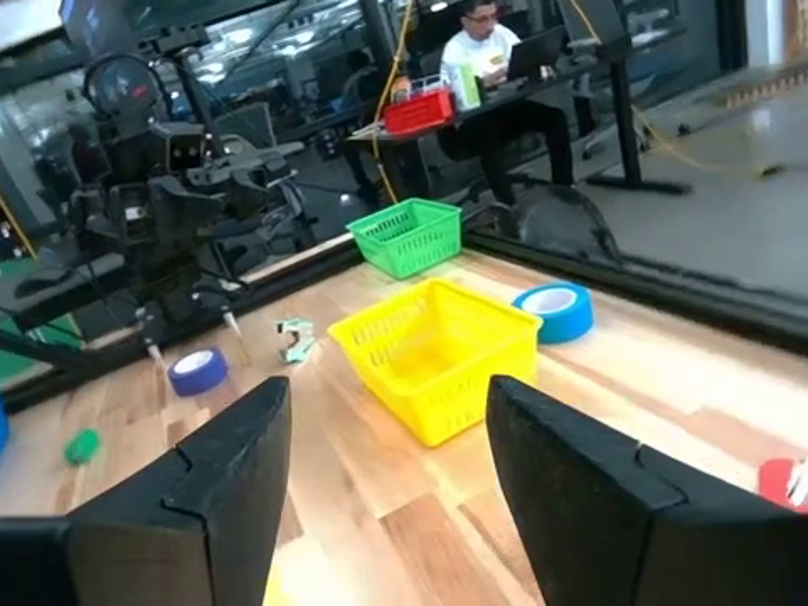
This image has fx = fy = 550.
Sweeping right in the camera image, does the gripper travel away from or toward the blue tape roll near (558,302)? toward
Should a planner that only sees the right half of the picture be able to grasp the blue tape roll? yes
